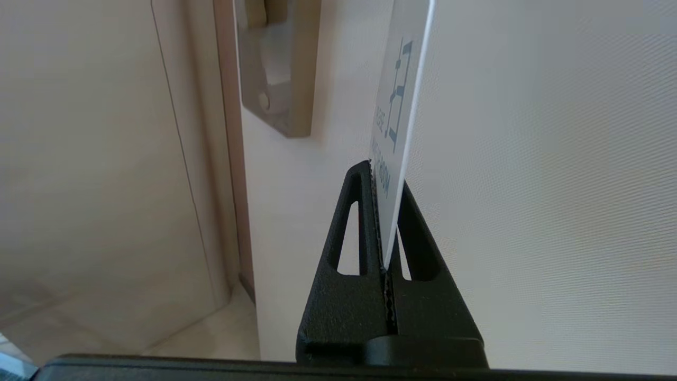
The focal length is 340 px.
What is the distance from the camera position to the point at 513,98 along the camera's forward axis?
13.9 cm

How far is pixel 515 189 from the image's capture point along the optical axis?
15.5 centimetres

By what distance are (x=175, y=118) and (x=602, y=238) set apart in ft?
2.152

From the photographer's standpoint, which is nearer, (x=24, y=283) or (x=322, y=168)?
(x=322, y=168)

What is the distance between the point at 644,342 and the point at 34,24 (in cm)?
64.8

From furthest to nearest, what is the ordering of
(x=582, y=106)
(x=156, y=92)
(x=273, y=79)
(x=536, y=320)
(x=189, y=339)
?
(x=189, y=339)
(x=156, y=92)
(x=273, y=79)
(x=536, y=320)
(x=582, y=106)

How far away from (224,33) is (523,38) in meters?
0.576

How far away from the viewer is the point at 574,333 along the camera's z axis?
0.165 m

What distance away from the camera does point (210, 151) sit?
72.2 centimetres

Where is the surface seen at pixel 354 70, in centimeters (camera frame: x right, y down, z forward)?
(0.9, -7.1, 19.9)

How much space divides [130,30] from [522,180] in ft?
1.879

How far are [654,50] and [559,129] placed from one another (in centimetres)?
3.6

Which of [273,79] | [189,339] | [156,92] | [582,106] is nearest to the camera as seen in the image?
[582,106]

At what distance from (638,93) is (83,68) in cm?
61.7

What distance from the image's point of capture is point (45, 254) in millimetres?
589

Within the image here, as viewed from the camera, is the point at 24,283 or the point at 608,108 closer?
the point at 608,108

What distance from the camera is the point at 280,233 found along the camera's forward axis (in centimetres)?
39.4

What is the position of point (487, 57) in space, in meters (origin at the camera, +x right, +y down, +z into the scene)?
(0.061, -0.055, 0.139)

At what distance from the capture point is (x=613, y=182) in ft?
0.410

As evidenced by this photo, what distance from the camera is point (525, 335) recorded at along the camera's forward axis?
0.618 ft

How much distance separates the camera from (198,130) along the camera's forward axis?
2.203 ft

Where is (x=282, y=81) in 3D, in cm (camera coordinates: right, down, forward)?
(-3.8, -7.4, 22.8)

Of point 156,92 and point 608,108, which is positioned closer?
point 608,108
